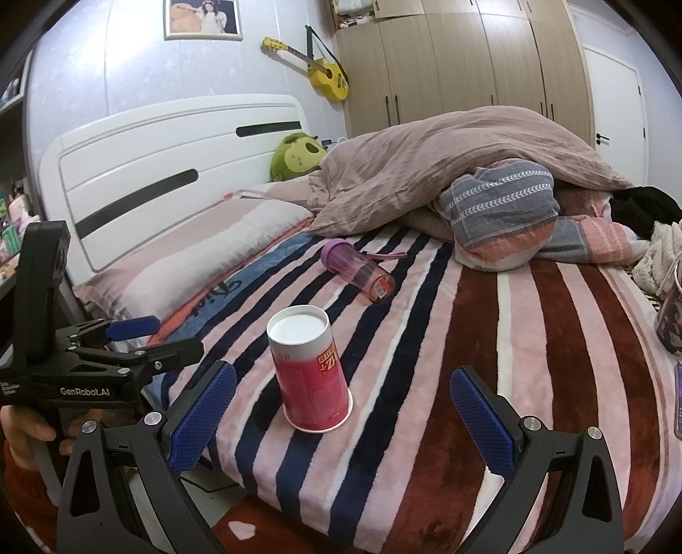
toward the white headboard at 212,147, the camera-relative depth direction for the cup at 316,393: farther
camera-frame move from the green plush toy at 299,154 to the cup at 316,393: 17.7 cm right, 77.0 cm down and 93.7 cm back
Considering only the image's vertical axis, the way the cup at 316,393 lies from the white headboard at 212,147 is down.
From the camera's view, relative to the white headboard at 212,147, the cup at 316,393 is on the right.
